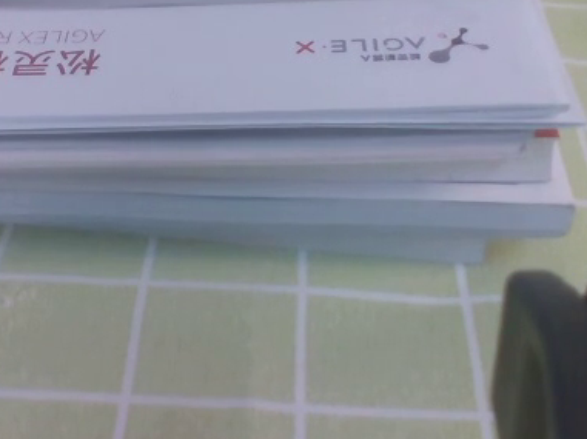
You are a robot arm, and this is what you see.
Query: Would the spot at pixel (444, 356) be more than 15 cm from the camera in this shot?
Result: Yes
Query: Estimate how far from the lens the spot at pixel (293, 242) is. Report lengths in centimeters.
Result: 29.0 cm
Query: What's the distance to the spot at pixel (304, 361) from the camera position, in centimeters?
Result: 26.5 cm
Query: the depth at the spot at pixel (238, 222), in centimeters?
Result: 27.8 cm
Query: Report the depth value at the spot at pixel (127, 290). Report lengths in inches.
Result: 11.0 in
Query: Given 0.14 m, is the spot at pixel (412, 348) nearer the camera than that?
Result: No
